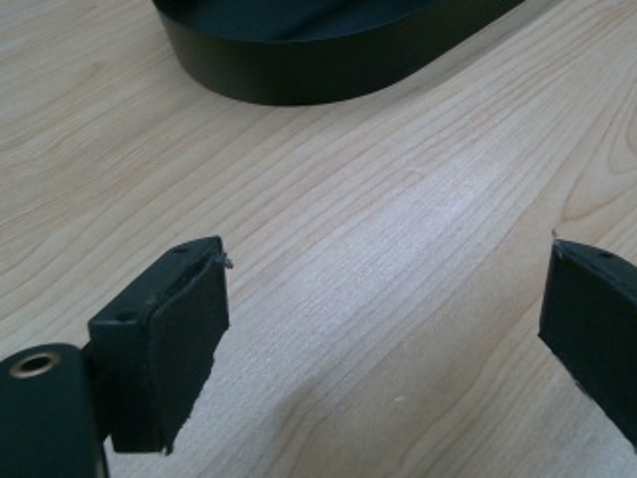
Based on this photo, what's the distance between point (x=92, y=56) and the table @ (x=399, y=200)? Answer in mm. Looks like 187 mm.
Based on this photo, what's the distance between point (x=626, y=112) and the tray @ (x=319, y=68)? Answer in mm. Looks like 127 mm.
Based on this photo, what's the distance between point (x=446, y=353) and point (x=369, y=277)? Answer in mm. Looks like 34 mm.
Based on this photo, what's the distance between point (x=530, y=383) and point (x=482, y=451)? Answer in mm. Looks like 23 mm.
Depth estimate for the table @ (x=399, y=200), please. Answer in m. Around 0.158 m.
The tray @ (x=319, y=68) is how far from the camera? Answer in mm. 179 mm, roughly.
